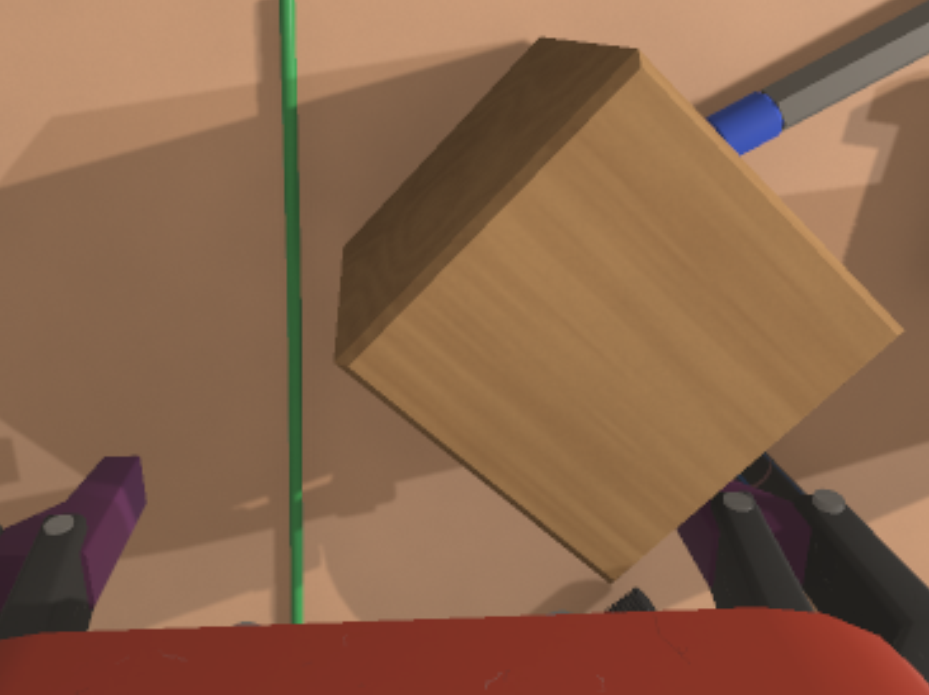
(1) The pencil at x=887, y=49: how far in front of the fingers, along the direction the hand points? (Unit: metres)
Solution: approx. 0.015 metres
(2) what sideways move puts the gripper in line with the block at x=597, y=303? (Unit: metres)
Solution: 0.026 metres right
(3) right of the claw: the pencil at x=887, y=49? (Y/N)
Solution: Y
